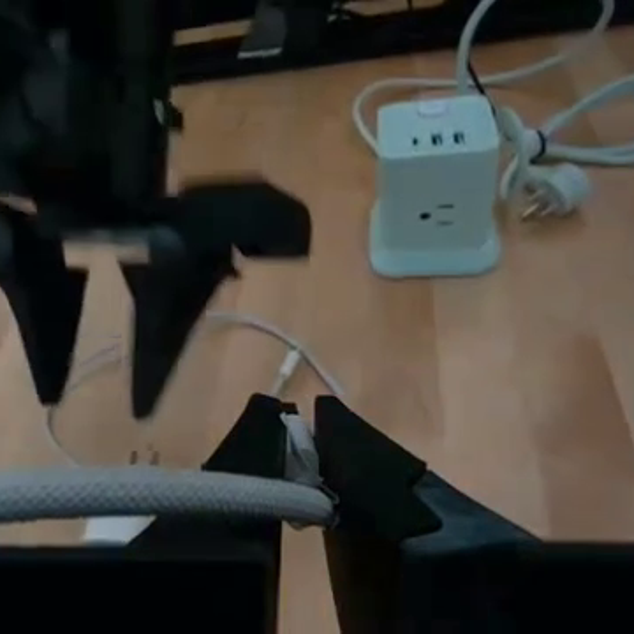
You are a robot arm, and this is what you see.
[request] Let's figure out how wide the white adapter cube at <435, 238> is. (in metres)
[reply] 0.068
[request] How much does the white adapter cube at <435, 238> measure along its longest side? (in metres)
[reply] 0.109
[request] Can you tell how far the white adapter cube at <435, 238> is from the camera? (in metres)
[reply] 0.362
